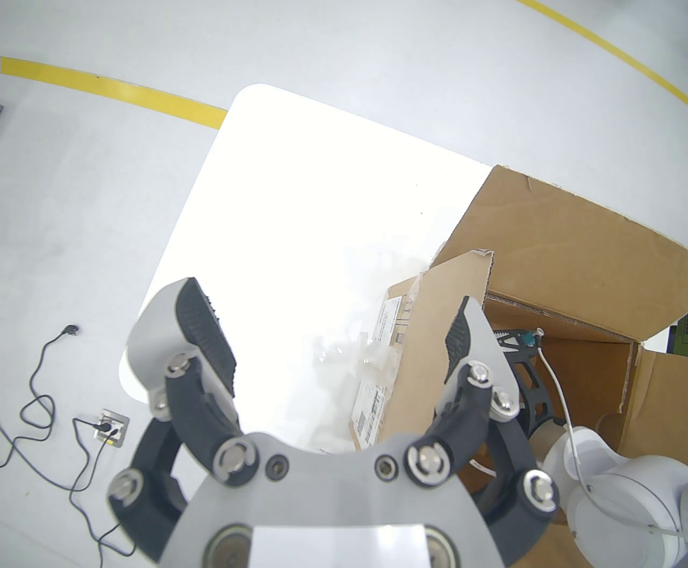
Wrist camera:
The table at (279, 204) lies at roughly 0.446 meters from the camera.
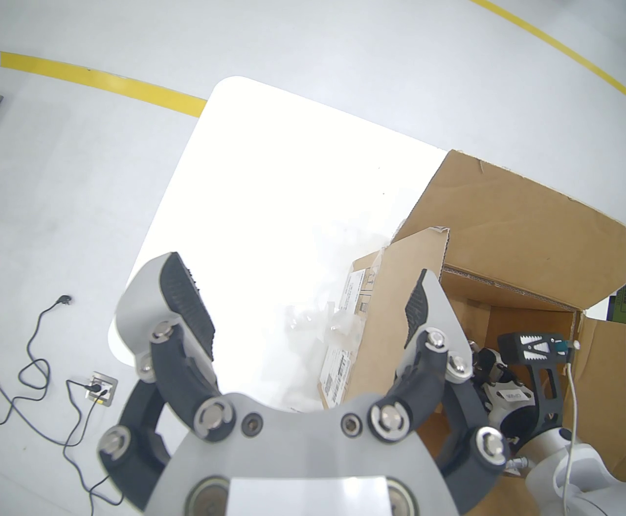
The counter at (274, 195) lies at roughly 0.449 meters from the camera.
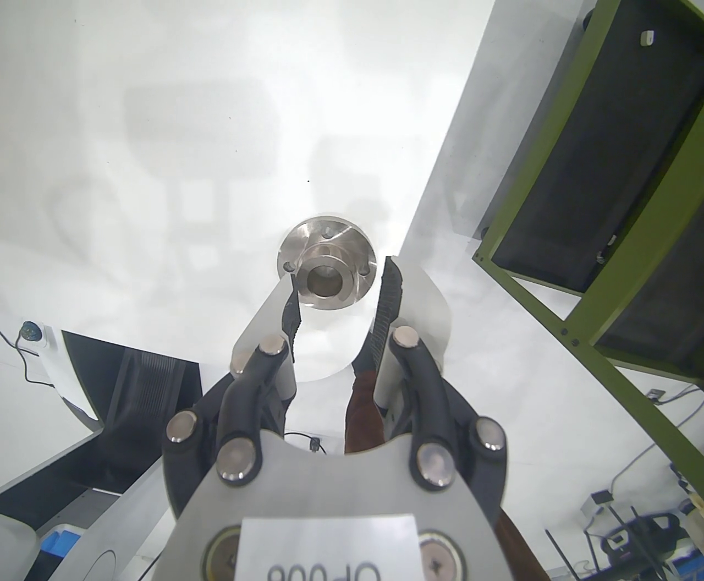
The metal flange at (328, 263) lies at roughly 0.134 meters from the camera.
